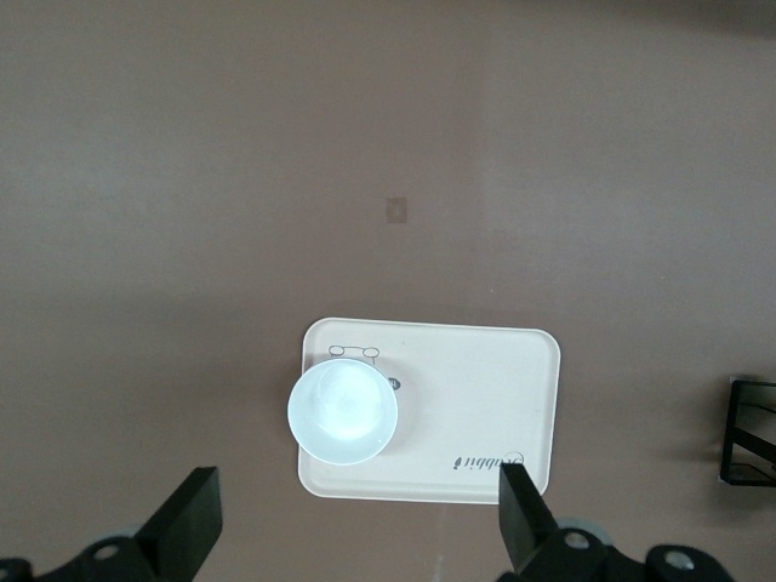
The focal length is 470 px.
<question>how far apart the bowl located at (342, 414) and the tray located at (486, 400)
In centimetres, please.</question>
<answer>The actual distance between the bowl located at (342, 414) and the tray located at (486, 400) is close to 17.5 cm.</answer>
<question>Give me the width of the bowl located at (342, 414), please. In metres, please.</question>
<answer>The real-world width of the bowl located at (342, 414) is close to 0.119 m.</answer>
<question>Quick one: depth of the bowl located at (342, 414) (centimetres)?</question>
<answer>From the lens, the bowl located at (342, 414) is about 55.2 cm away.</answer>
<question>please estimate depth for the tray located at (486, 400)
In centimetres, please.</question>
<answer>From the lens, the tray located at (486, 400) is about 57.0 cm away.</answer>
